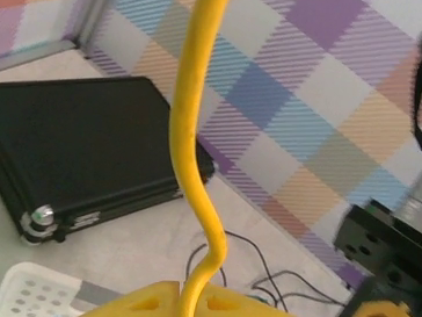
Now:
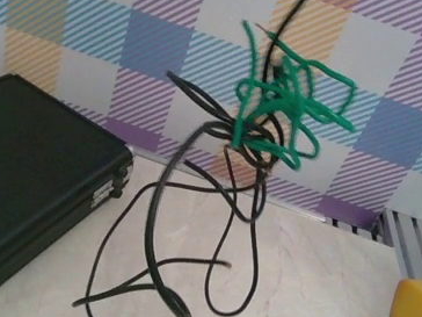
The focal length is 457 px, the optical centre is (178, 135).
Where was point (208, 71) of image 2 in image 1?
[291, 129]
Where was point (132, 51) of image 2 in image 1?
[238, 92]
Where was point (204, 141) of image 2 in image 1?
[267, 182]
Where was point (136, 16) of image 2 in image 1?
[252, 68]
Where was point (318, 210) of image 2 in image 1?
[337, 273]
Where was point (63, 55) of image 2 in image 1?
hidden
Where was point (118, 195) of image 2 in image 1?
hidden
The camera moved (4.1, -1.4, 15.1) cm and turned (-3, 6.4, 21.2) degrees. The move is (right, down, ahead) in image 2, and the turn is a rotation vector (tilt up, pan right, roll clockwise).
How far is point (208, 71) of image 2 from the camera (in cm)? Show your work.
Same point in image 1: (291, 129)
Lens distortion: small
With the camera's turn undone = (291, 129) rotated by (3, -6.4, -21.2) degrees = (226, 75)
Parallax in x = 226 − 208 = 18 px
Pixels from centre = 226 − 178 = 48 px
Depth = (focal length × move right − pixels from centre × move ahead) / parallax = (457 × 4.1 − 48 × 15.1) / 18 = (1873.7 − 724.8) / 18 = 1148.9 / 18 = 63.8 cm
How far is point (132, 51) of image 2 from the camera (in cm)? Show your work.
Same point in image 1: (238, 92)
Lens distortion: small
With the camera's turn undone = (238, 92) rotated by (3, -6.4, -21.2) degrees = (164, 59)
Parallax in x = 164 − 132 = 32 px
Pixels from centre = 164 − 178 = -14 px
Depth = (focal length × move right − pixels from centre × move ahead) / parallax = (457 × 4.1 − (-14) × 15.1) / 32 = (1873.7 − (-211.4)) / 32 = 2085.1 / 32 = 65.2 cm
